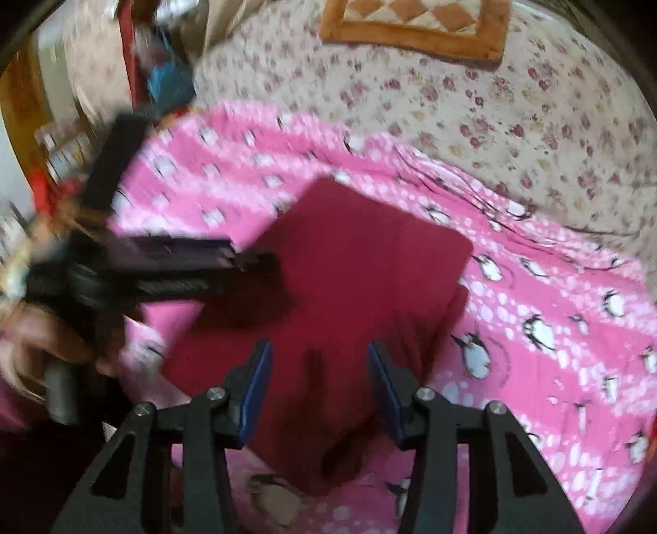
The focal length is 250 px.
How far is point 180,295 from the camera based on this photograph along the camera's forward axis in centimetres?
11.1

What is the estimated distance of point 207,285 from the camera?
122mm

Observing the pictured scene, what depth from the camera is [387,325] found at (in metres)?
0.169

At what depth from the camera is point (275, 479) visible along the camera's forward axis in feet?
0.491

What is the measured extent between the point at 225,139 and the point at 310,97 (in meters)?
0.228

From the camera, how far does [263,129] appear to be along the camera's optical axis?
1.660 ft

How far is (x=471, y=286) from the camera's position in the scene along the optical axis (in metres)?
0.256

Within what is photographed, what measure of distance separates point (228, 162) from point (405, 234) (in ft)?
1.524

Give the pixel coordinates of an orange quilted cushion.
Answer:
(415,24)

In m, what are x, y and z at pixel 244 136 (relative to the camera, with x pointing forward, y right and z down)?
(0.537, -0.183, -0.360)

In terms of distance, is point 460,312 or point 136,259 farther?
point 460,312

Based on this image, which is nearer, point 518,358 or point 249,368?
point 249,368

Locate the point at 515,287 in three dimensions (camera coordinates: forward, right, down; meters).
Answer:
(0.246, 0.250, 0.008)

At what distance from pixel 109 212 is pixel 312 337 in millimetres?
147

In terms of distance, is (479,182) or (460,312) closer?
(460,312)

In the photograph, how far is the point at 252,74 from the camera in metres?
0.521

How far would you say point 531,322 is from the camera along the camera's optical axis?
20.7cm

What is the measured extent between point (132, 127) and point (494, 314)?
335 millimetres
